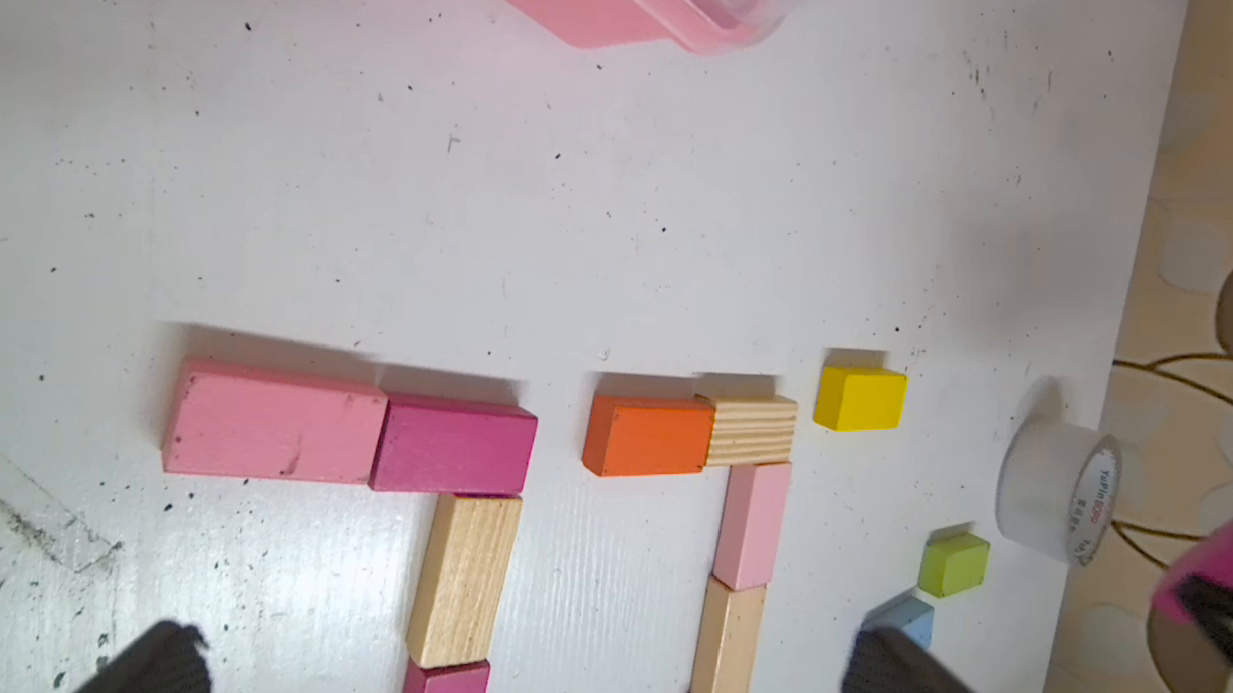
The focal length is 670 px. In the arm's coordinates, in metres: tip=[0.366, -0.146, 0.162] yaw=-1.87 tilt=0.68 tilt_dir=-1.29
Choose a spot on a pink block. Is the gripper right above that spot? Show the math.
Pink block: pixel (262, 423)
Where the gripper would land: (287, 412)
Error right in the image: about -0.007 m
Error up in the image: about -0.001 m
Image right, in the arm's axes = (cos(yaw), sin(yaw)) = (cos(-1.87), sin(-1.87)) = (-0.295, -0.956)
Image up, in the arm's axes = (-sin(yaw), cos(yaw)) = (0.956, -0.295)
Move = error right * image right + error up * image up = -0.007 * (-0.295, -0.956) + (-0.001) * (0.956, -0.295) = (0.001, 0.007) m
Goal = tip + move = (0.366, -0.146) + (0.001, 0.007) = (0.367, -0.139) m
Distance to move = sqrt(0.001^2 + 0.007^2) = 0.007 m
Lined up (within 0.02 m)? 0.007 < 0.02, so yes
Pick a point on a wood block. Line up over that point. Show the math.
Wood block: pixel (469, 544)
Where the gripper would land: (287, 412)
Error right in the image: about 0.063 m
Error up in the image: about -0.057 m
Image right, in the arm's axes = (cos(yaw), sin(yaw)) = (cos(-1.87), sin(-1.87)) = (-0.295, -0.956)
Image up, in the arm's axes = (-sin(yaw), cos(yaw)) = (0.956, -0.295)
Move = error right * image right + error up * image up = 0.063 * (-0.295, -0.956) + (-0.057) * (0.956, -0.295) = (-0.073, -0.043) m
Goal = tip + move = (0.366, -0.146) + (-0.073, -0.043) = (0.293, -0.189) m
Distance to move = sqrt((-0.073)^2 + (-0.043)^2) = 0.085 m
Lined up already (within 0.02 m)? 0.085 >= 0.02, so no
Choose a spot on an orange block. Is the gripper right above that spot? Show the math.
Orange block: pixel (650, 436)
Where the gripper would land: (287, 412)
Error right in the image: about 0.147 m
Error up in the image: about -0.034 m
Image right, in the arm's axes = (cos(yaw), sin(yaw)) = (cos(-1.87), sin(-1.87)) = (-0.295, -0.956)
Image up, in the arm's axes = (-sin(yaw), cos(yaw)) = (0.956, -0.295)
Move = error right * image right + error up * image up = 0.147 * (-0.295, -0.956) + (-0.034) * (0.956, -0.295) = (-0.076, -0.131) m
Goal = tip + move = (0.366, -0.146) + (-0.076, -0.131) = (0.290, -0.277) m
Distance to move = sqrt((-0.076)^2 + (-0.131)^2) = 0.151 m
Lined up (within 0.02 m)? 0.151 >= 0.02, so no
